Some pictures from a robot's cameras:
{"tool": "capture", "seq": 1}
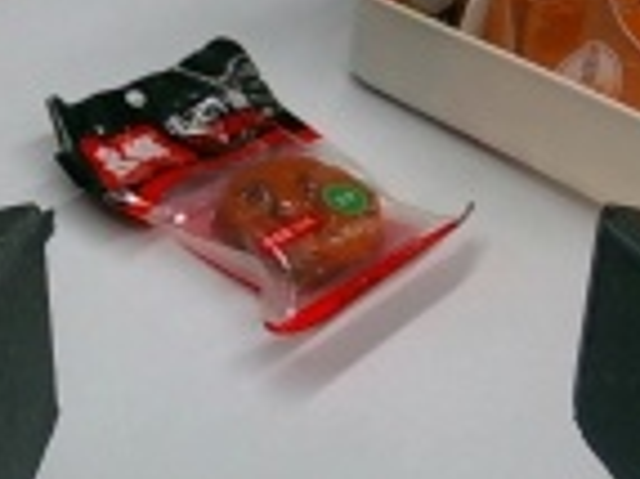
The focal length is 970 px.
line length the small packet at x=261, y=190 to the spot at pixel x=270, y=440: 4 inches
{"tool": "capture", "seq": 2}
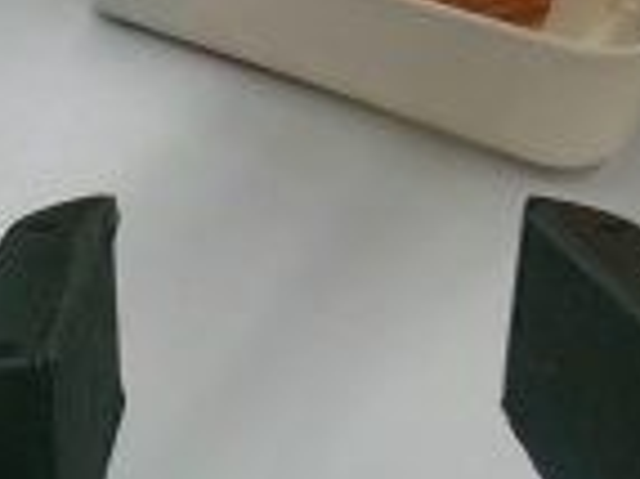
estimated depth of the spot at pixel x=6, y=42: 15 inches
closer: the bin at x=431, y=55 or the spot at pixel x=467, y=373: the spot at pixel x=467, y=373
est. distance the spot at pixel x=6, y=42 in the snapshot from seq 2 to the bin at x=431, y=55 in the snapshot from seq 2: 7 inches
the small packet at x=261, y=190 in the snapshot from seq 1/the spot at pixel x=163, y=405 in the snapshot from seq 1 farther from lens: the small packet at x=261, y=190 in the snapshot from seq 1
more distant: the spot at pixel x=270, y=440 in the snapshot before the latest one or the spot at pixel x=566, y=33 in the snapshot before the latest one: the spot at pixel x=566, y=33 in the snapshot before the latest one
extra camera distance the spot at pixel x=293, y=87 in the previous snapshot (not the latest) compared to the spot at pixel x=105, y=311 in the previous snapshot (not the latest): 5 inches
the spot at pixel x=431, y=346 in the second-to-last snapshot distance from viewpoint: 14 inches
